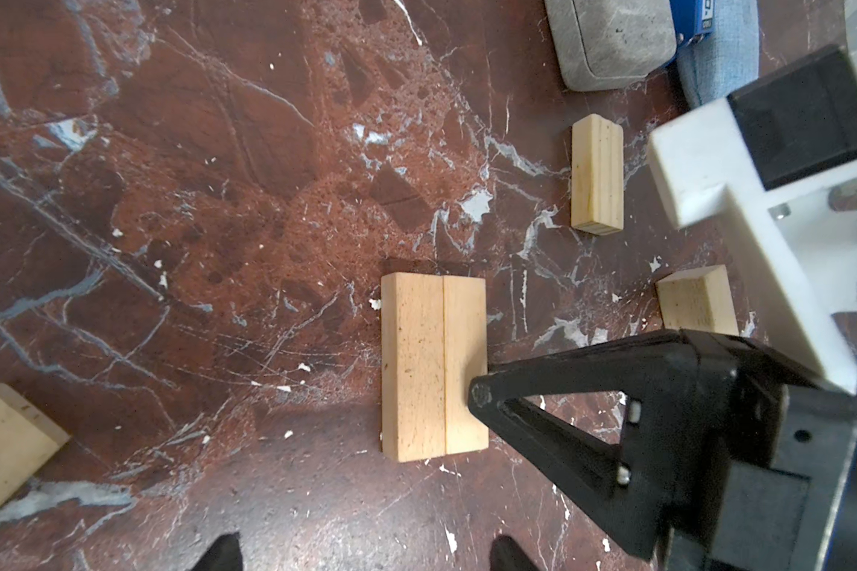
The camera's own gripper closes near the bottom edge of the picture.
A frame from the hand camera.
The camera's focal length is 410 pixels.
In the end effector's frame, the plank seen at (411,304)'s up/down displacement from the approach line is 1.8 centimeters up.
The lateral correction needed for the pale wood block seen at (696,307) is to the right.
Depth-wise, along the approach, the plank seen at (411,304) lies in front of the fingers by 10.0 centimeters.
